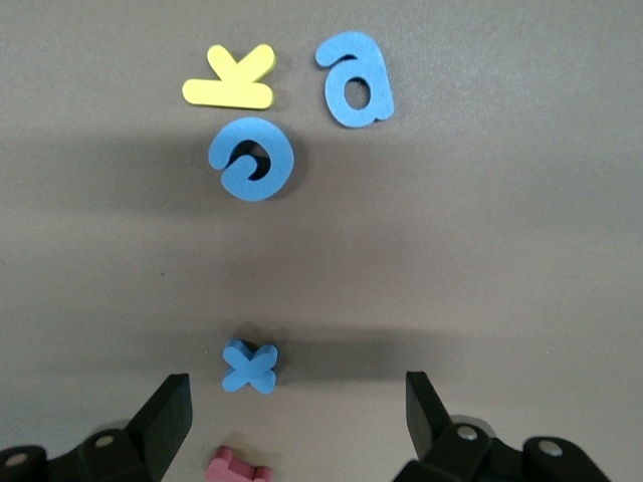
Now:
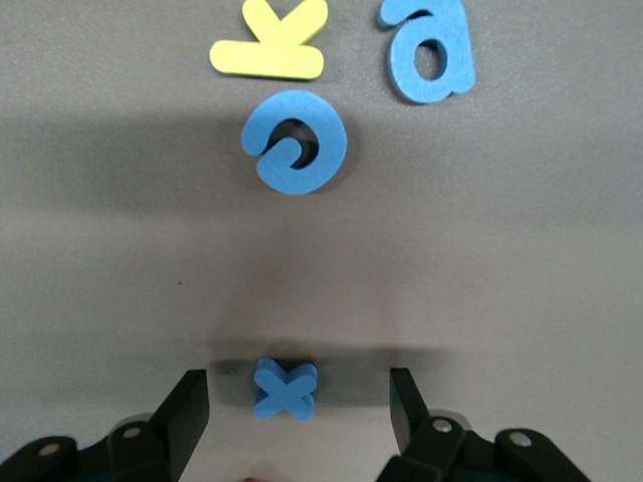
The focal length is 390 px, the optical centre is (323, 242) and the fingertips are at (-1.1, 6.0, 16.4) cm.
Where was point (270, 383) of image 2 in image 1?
[236, 359]
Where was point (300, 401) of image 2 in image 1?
[263, 375]
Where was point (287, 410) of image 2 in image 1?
[252, 383]
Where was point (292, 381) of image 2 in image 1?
[255, 358]
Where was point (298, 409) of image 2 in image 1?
[261, 383]
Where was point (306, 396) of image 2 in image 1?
[268, 371]
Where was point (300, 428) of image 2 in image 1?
[264, 400]
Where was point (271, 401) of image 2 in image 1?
[238, 375]
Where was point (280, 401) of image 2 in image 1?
[245, 375]
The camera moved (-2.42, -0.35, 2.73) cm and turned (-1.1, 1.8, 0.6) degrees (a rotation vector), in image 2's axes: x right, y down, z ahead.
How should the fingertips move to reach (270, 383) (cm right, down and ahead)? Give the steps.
Match in image 1: (236, 359)
Lens distortion: small
Without the rotation = (236, 359) rotated by (1.1, -1.8, -0.6) degrees = (225, 353)
Parallax in x = 225 − 270 = -45 px
Pixels from centre = 225 − 323 = -98 px
Depth = (focal length × move right − pixels from centre × move ahead) ÷ parallax = (390 × (-2.42) − (-98) × 2.73) ÷ (-45) = (-943.8 − (-267.54)) ÷ (-45) = -676.26 ÷ (-45) = 15.0 cm
Right of the camera = (x − centre x) × depth ÷ focal length = (270 − 323) × 15.0 ÷ 390 = -2.0 cm
Down from the camera = (y − centre y) × depth ÷ focal length = (383 − 242) × 15.0 ÷ 390 = 5.4 cm
From the fingertips = (right, down, depth) − fingertips = (-2.0, 5.4, 15.0) − (-1.1, 6.0, 16.4) = (-0.9, -0.6, -1.4) cm
If I closed now, would that point be between the fingertips? yes
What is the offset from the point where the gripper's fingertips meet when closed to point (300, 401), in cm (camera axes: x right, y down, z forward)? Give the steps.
Match in image 1: (263, 375)
Lens distortion: small
Without the rotation = (263, 375) rotated by (1.1, -1.8, -0.6) degrees = (252, 368)
Parallax in x = 252 − 300 = -48 px
Pixels from centre = 252 − 323 = -71 px
Depth = (focal length × move right − pixels from centre × move ahead) ÷ parallax = (390 × (-2.42) − (-71) × 2.73) ÷ (-48) = (-943.8 − (-193.83)) ÷ (-48) = -749.97 ÷ (-48) = 15.6 cm
Right of the camera = (x − centre x) × depth ÷ focal length = (300 − 323) × 15.6 ÷ 390 = -0.9 cm
Down from the camera = (y − centre y) × depth ÷ focal length = (401 − 242) × 15.6 ÷ 390 = 6.4 cm
From the fingertips = (right, down, depth) − fingertips = (-0.9, 6.4, 15.6) − (-1.1, 6.0, 16.4) = (0.2, 0.4, -0.8) cm
If I closed now, would that point be between the fingertips? yes
